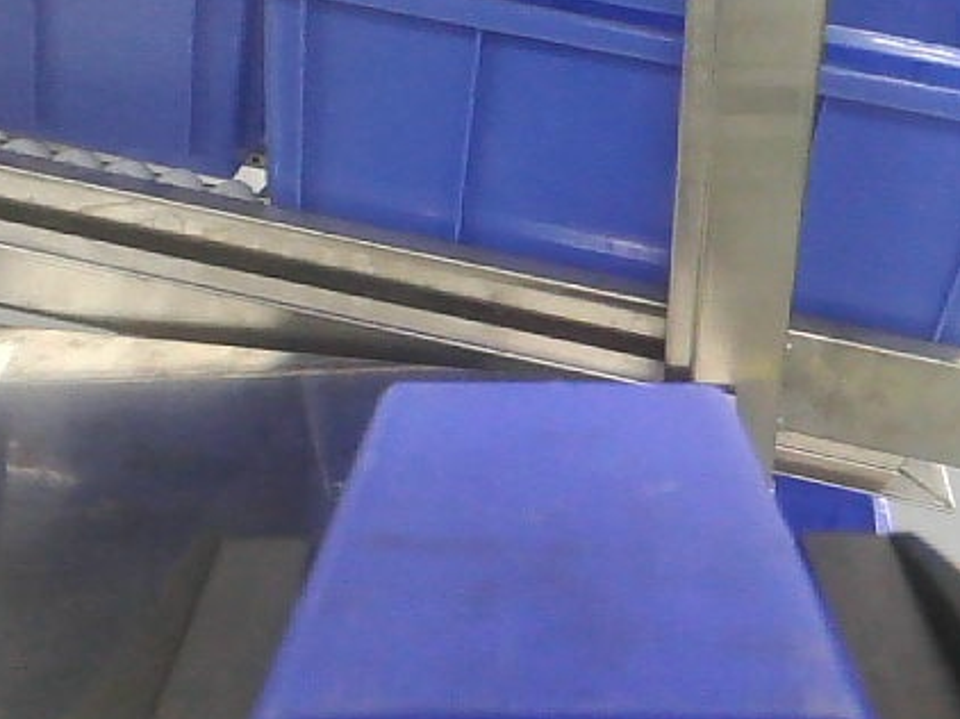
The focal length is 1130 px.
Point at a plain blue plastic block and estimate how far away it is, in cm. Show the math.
Location: (563, 672)
Edge pixels: (287, 635), (833, 635)
Size in the image = 833 − 287 = 546 px
Physical size ≈ 3.9 cm
Distance from the camera = focal length × physical size / size in the image = 1130 × 3.9 / 546 = 8.1 cm
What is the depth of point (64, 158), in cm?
73.1
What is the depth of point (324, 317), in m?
0.655
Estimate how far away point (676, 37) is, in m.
0.595
